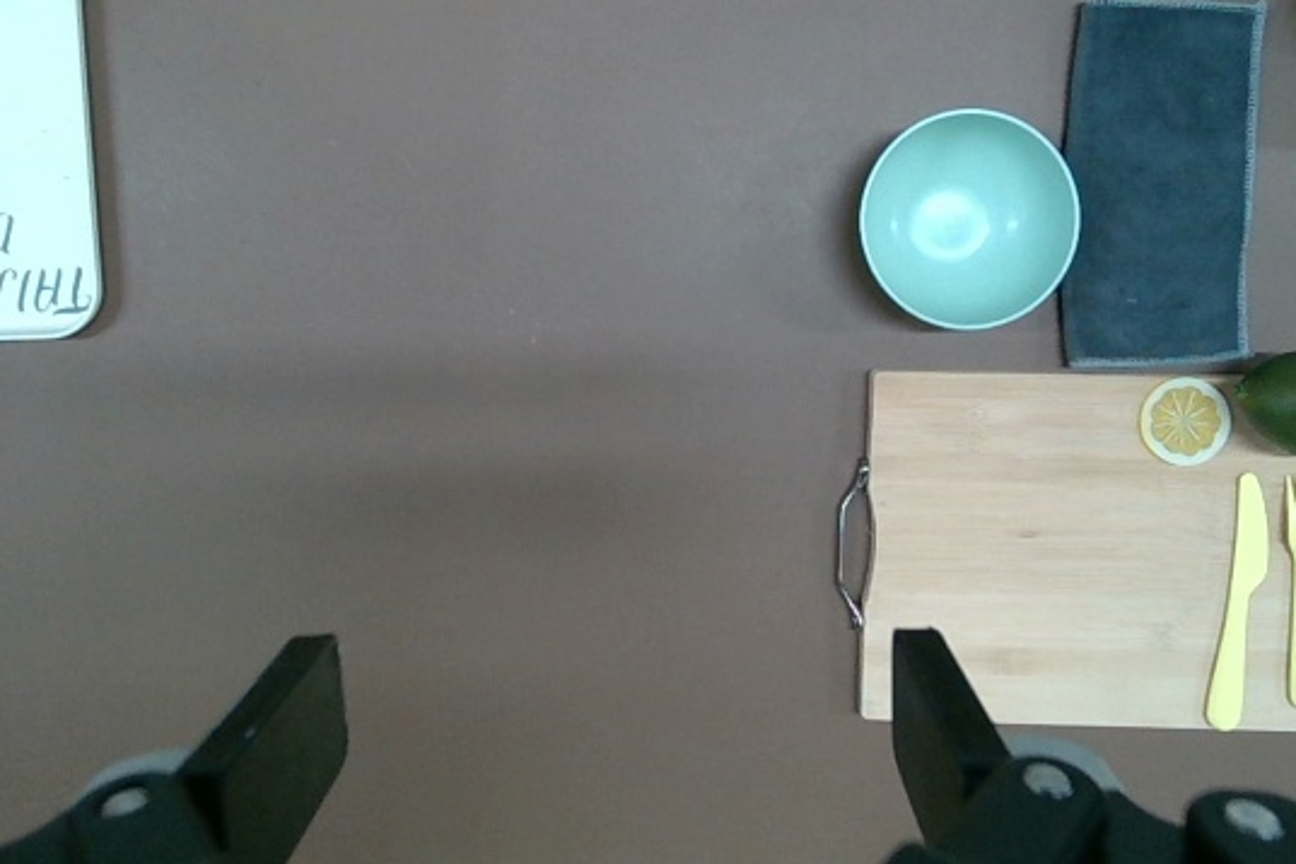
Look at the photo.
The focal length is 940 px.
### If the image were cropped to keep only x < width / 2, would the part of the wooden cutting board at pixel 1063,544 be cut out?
yes

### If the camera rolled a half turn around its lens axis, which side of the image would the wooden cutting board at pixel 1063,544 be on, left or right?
left

